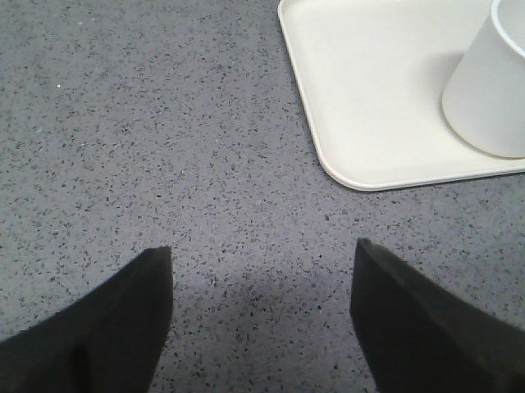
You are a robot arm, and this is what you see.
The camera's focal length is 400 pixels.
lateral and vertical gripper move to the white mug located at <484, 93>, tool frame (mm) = right 149, up 31
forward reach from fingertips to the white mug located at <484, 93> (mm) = 173
